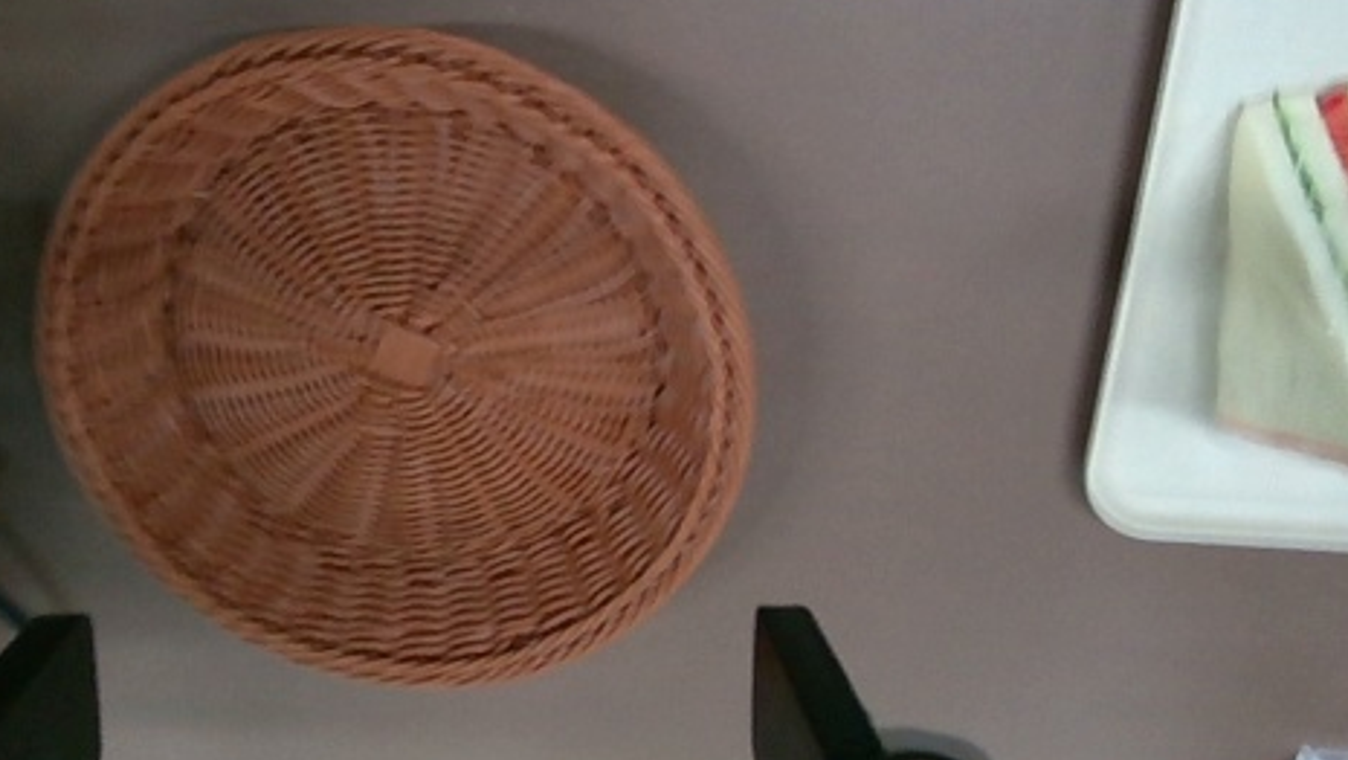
Let's figure out how wide the round reddish-brown wicker basket @ (395, 349) is. Report lengths in cm.
28.9 centimeters.

Tell me the distance from the camera to the round reddish-brown wicker basket @ (395, 349). Report lengths in cm.
49.3 centimeters.

